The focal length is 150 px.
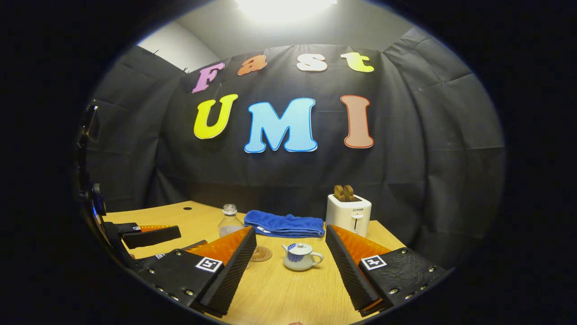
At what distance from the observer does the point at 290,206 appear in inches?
26.04

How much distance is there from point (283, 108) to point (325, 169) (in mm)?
404

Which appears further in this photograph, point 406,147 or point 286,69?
point 286,69

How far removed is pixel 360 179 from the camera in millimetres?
612

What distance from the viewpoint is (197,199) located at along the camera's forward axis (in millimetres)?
761

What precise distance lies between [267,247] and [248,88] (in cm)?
91.5

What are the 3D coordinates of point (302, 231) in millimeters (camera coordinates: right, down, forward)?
(47, 269, 469)

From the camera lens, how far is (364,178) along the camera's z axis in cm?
60.8

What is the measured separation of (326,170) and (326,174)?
2.4 centimetres

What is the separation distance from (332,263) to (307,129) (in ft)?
1.985

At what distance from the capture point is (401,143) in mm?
552

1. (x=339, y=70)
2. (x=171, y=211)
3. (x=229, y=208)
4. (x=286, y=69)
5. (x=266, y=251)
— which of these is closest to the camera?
(x=229, y=208)

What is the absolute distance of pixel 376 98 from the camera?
1.974 feet

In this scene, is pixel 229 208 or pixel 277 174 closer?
pixel 229 208

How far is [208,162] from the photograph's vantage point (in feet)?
2.352

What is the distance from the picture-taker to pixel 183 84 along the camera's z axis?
2.573ft

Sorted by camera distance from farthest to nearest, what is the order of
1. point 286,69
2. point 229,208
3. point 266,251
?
point 286,69, point 266,251, point 229,208

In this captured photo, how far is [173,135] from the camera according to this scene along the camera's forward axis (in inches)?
29.36

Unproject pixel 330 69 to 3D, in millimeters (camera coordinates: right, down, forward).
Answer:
(250, -670, 665)

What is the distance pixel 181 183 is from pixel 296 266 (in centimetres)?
90.0

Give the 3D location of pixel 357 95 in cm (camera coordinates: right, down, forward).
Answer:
(36.6, -43.6, 62.3)

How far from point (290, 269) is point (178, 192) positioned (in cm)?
93.9

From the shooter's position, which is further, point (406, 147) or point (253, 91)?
point (253, 91)
